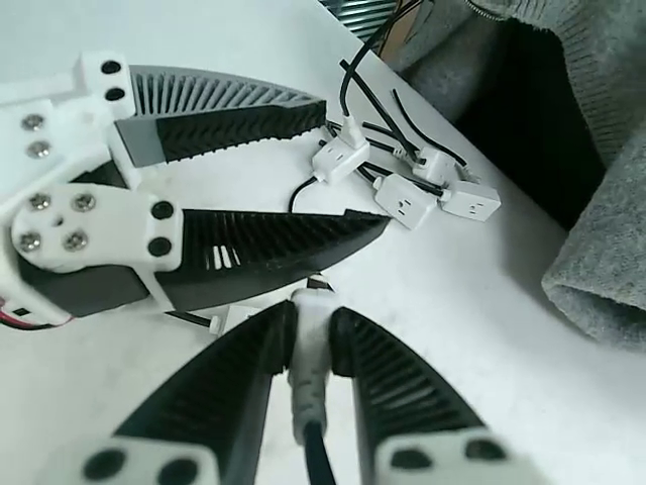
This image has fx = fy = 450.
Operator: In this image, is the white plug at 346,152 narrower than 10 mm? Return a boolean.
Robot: False
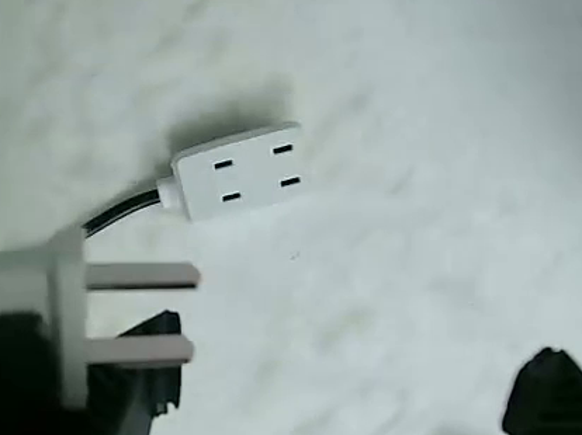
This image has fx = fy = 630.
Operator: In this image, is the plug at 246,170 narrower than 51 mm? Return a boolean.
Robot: True
